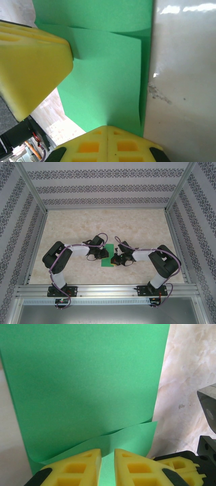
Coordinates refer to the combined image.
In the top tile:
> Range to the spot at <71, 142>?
about 68 mm
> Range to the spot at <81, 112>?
about 110 mm
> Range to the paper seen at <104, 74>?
about 70 mm
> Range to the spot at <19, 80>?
about 51 mm
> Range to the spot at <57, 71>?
about 70 mm
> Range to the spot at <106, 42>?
about 61 mm
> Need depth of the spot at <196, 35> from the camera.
about 37 mm
